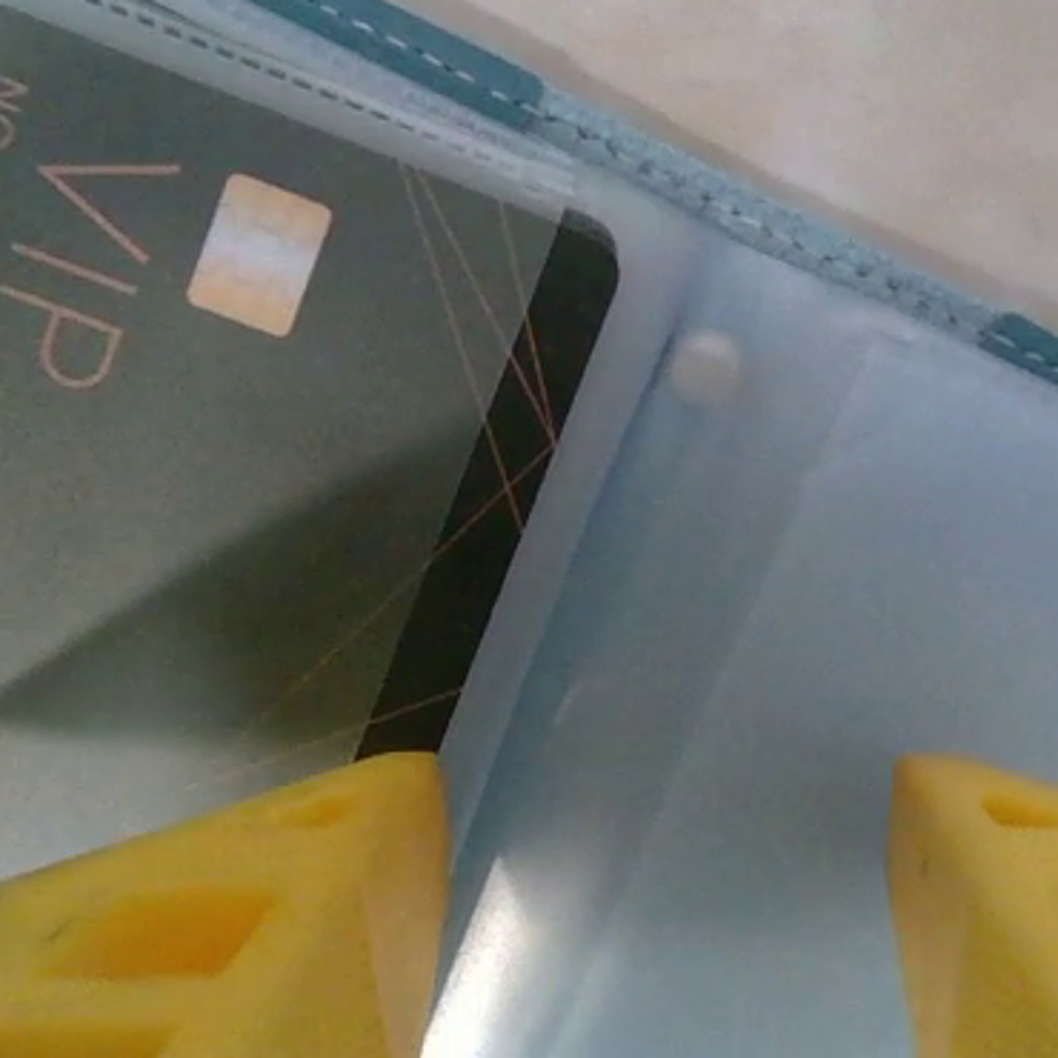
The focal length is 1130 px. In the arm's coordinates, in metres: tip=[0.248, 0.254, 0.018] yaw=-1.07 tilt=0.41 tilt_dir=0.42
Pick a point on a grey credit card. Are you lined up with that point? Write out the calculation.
Grey credit card: at (195, 376)
Where the gripper would land: (669, 792)
Error right in the image ≈ -0.038 m
Error up in the image ≈ 0.037 m
Image right, in the arm's axes = (cos(yaw), sin(yaw)) = (cos(-1.07), sin(-1.07)) = (0.480, -0.877)
Image up, in the arm's axes = (-sin(yaw), cos(yaw)) = (0.877, 0.480)
Move = error right × image right + error up × image up = -0.038 × (0.480, -0.877) + 0.037 × (0.877, 0.480) = (0.014, 0.051) m
Goal = tip + move = (0.248, 0.254) + (0.014, 0.051) = (0.262, 0.305) m
Length of the move = √(0.014² + 0.051²) = 0.053 m
Lined up (within 0.02 m)? 0.053 ≥ 0.02, so no
